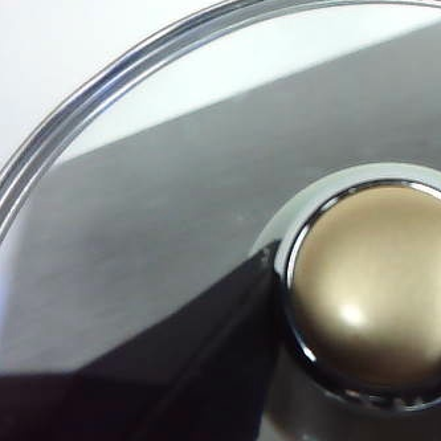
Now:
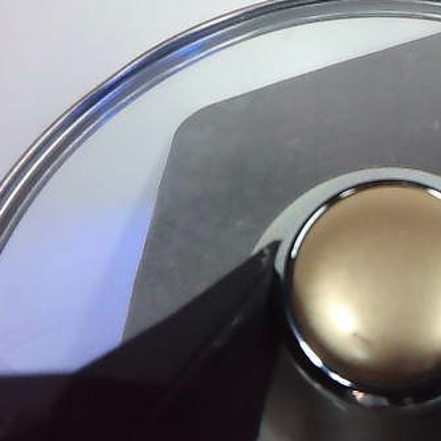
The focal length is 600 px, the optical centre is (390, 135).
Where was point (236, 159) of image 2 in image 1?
[93, 227]
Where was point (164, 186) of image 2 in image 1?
[9, 265]
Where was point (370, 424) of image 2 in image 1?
moved
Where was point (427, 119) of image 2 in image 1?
[303, 167]
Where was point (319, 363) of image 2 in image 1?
moved
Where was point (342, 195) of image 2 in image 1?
moved
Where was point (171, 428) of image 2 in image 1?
on the gripper
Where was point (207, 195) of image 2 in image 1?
[59, 272]
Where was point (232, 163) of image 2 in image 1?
[88, 232]
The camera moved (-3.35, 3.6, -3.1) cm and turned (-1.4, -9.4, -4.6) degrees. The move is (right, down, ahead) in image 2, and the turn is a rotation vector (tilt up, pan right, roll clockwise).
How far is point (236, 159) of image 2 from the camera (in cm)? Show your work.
Same point in image 1: (93, 227)
Lens distortion: small
With the camera's turn undone = (93, 227) rotated by (1.4, 9.4, 4.6) degrees = (203, 188)
Disparity in x = 203 − 236 = -33 px
Pixels from centre = 203 − 390 = -187 px
Depth = (focal length × move right − pixels from centre × move ahead) / disparity = (600 × (-3.35) − (-187) × (-3.1)) / (-33) = (-2010 − 579.7) / (-33) = -2589.7 / (-33) = 78.5 cm
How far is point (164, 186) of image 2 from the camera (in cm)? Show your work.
Same point in image 1: (9, 265)
Lens distortion: small
With the camera's turn undone = (9, 265) rotated by (1.4, 9.4, 4.6) degrees = (129, 215)
Disparity in x = 129 − 164 = -35 px
Pixels from centre = 129 − 390 = -261 px
Depth = (focal length × move right − pixels from centre × move ahead) / disparity = (600 × (-3.35) − (-261) × (-3.1)) / (-35) = (-2010 − 809.1) / (-35) = -2819.1 / (-35) = 80.5 cm
